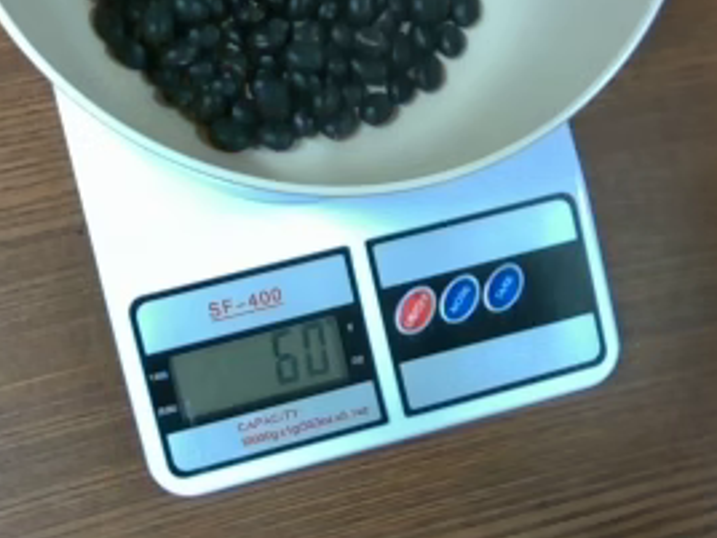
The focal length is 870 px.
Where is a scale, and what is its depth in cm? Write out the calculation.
Pixel: (338, 325)
Edge pixels: (108, 300), (584, 185)
Span in the image = √((584 − 108)² + (300 − 185)²) = 490 px
True span ≈ 15.1 cm
Depth = focal length × true span ÷ span in the image = 870 × 15.1 ÷ 490 = 26.8 cm
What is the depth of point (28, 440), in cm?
27.1
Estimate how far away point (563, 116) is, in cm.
18.4
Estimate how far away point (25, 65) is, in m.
0.281
